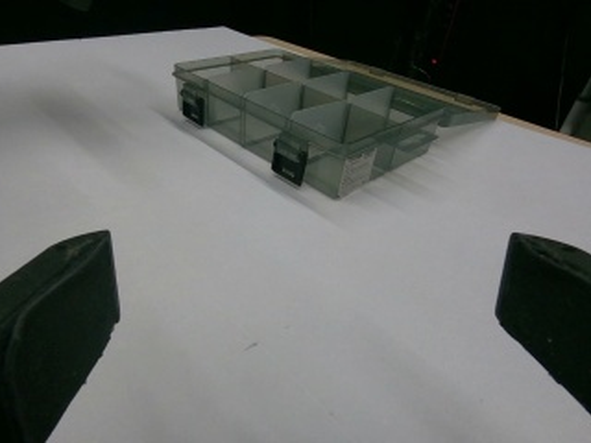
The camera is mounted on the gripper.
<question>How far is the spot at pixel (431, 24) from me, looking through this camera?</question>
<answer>1700mm</answer>
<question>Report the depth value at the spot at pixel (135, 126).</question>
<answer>330mm</answer>
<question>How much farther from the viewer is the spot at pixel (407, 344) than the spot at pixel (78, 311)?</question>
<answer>111mm</answer>
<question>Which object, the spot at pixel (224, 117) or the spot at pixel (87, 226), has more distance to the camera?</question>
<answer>The spot at pixel (224, 117)</answer>
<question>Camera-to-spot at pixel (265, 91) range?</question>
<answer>308mm</answer>
